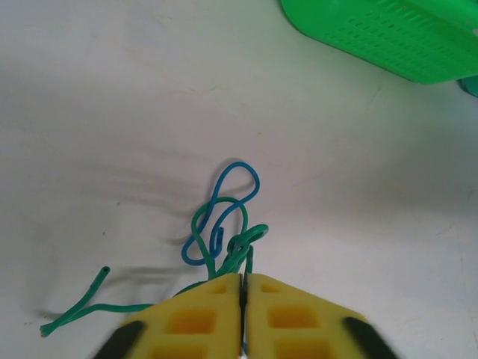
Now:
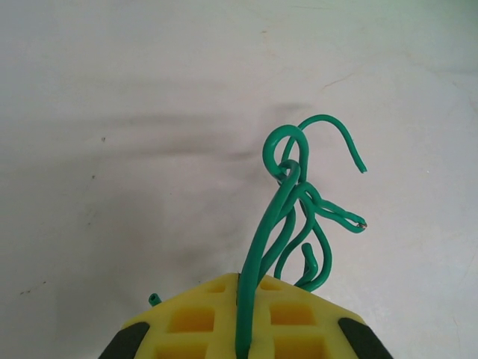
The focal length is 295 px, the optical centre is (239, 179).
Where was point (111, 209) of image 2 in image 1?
[110, 263]
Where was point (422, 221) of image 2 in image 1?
[357, 306]
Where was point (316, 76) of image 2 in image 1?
[292, 176]
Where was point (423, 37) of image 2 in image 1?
[381, 154]
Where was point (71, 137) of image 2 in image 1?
[91, 201]
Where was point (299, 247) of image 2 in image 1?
hidden
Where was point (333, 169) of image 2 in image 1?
[292, 253]
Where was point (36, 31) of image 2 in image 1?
[84, 113]
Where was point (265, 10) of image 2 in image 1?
[262, 119]
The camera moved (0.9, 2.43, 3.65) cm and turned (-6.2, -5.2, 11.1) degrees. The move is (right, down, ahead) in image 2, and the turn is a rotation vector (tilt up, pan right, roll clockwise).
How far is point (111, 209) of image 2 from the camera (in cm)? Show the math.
Same point in image 1: (110, 263)
Lens distortion: small
Without the rotation = (110, 263) rotated by (6.2, 5.2, -11.1) degrees = (158, 247)
Shift in x = 158 - 111 = 47 px
Pixels from centre = 158 - 239 = -81 px
Depth = (focal length * move right - pixels from centre * move ahead) / shift = (295 * 0.9 - (-81) * 3.65) / 47 = (265.5 - (-295.65)) / 47 = 561.15 / 47 = 11.9 cm
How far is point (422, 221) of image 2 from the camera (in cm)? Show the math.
Same point in image 1: (357, 306)
Lens distortion: small
Without the rotation = (357, 306) rotated by (6.2, 5.2, -11.1) degrees = (404, 247)
Shift in y = 247 - 221 = 26 px
Pixels from centre = 247 - 179 = 68 px
Depth = (focal length * move down - pixels from centre * move ahead) / shift = (295 * 2.43 - 68 * 3.65) / 26 = (716.85 - 248.2) / 26 = 468.65 / 26 = 18.0 cm
